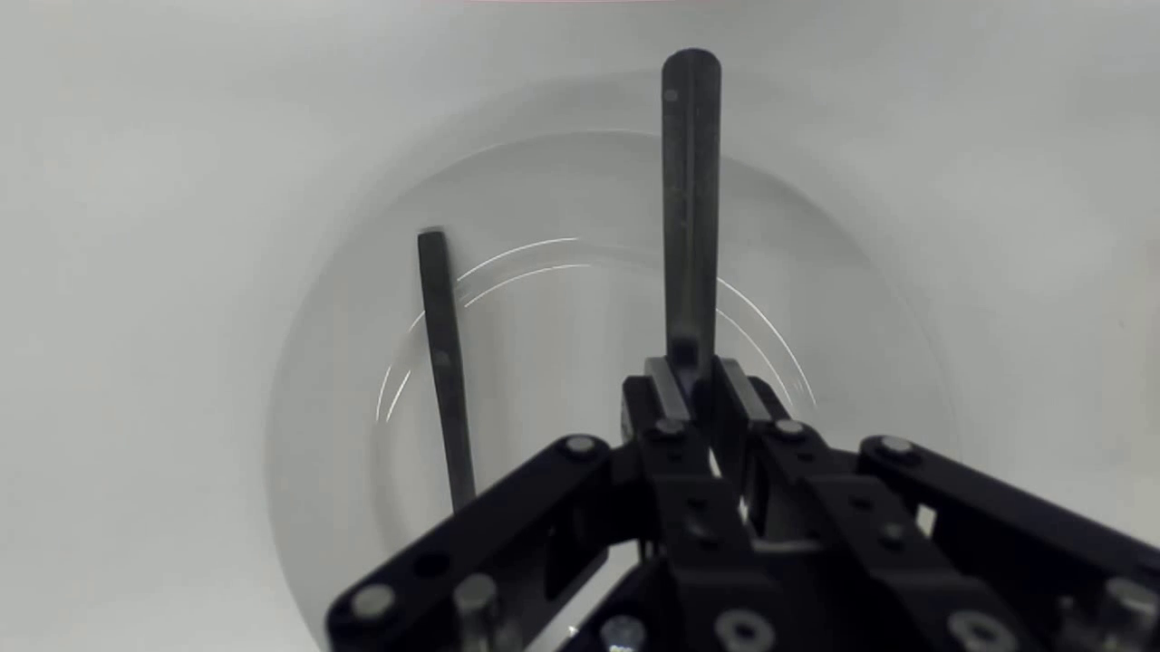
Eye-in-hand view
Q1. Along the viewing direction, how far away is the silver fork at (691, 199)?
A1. Approximately 16 cm.

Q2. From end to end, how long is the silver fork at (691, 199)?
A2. Approximately 8 cm.

